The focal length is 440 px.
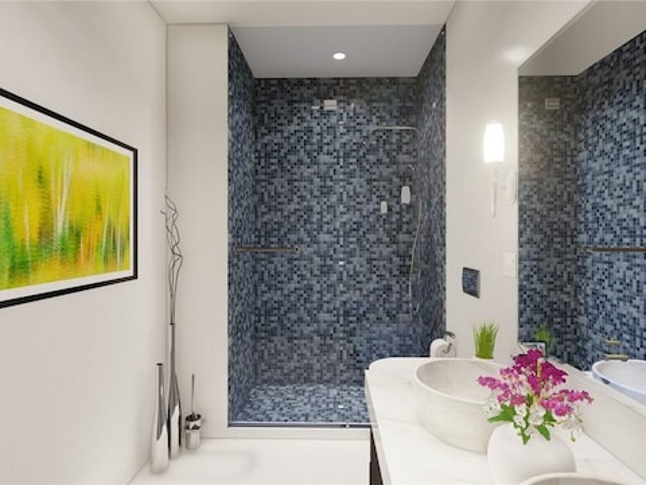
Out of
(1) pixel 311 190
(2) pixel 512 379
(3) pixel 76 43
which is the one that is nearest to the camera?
(2) pixel 512 379

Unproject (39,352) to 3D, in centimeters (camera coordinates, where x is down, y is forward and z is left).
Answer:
(39, 157, 102)

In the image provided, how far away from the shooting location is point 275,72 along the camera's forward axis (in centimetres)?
352

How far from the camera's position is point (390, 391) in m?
1.59

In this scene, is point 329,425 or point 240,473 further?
point 329,425

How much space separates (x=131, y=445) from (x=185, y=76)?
2168mm

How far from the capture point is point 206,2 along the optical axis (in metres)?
2.46

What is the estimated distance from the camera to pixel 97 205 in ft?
6.33

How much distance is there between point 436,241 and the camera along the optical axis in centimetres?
290

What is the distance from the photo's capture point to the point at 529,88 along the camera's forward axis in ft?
5.12

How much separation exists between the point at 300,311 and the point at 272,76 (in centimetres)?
199

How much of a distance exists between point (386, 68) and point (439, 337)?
6.84 feet

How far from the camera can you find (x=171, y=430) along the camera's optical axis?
8.35 feet

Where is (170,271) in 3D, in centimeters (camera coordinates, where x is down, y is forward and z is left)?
(18, 274, 96)

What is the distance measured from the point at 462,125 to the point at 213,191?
1527 mm

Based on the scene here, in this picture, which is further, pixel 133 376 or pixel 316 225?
pixel 316 225

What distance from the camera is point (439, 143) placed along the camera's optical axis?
2765 mm

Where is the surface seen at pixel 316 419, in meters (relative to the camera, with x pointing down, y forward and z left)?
(1.20, 2.96, 0.04)

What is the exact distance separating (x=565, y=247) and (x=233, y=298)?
2078 millimetres

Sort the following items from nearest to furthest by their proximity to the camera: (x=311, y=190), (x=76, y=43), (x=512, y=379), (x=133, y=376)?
1. (x=512, y=379)
2. (x=76, y=43)
3. (x=133, y=376)
4. (x=311, y=190)

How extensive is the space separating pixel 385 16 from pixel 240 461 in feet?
9.01

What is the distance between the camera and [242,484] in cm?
228

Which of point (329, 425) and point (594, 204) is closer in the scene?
point (594, 204)
